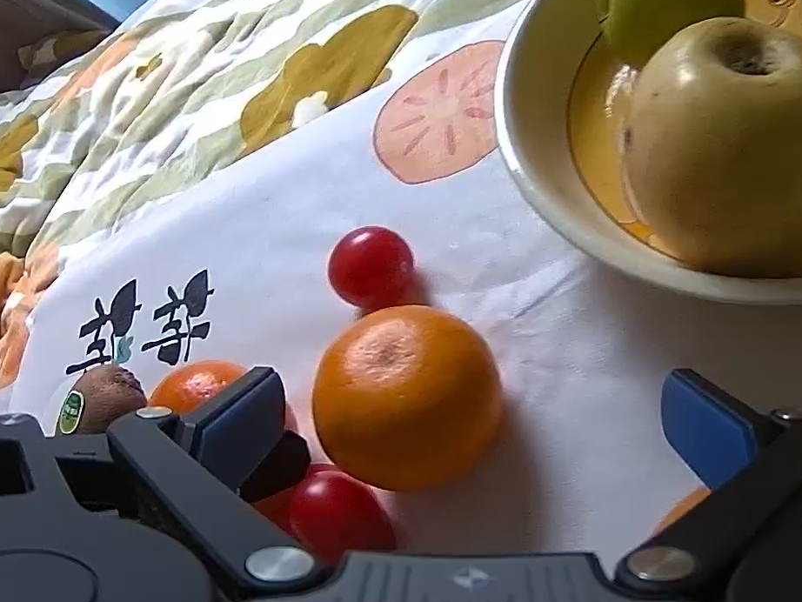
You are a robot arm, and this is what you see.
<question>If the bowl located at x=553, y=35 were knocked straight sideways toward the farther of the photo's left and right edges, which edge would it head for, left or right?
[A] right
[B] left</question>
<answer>B</answer>
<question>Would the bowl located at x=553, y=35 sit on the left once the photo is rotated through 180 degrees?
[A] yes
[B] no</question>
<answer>A</answer>
